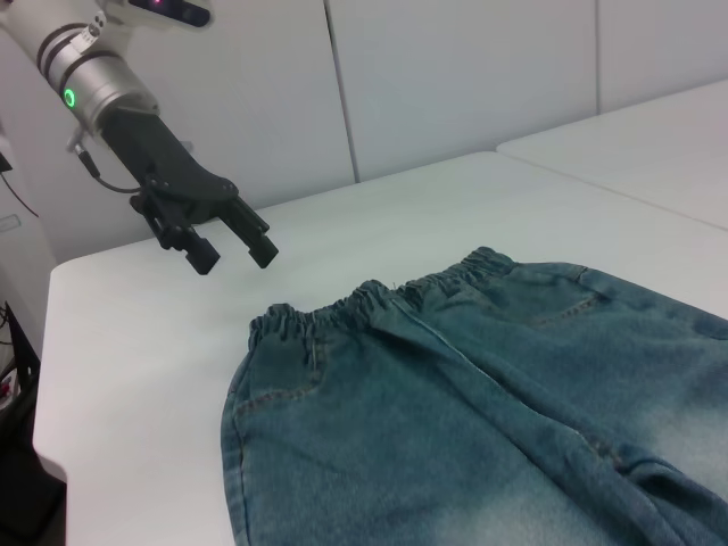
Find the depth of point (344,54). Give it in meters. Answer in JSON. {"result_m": 0.882}
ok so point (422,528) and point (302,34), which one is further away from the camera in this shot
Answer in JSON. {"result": "point (302,34)"}
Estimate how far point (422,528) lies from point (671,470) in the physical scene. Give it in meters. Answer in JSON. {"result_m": 0.135}
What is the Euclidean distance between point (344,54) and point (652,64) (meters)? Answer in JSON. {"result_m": 0.477}
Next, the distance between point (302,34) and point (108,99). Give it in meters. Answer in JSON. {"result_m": 0.401}
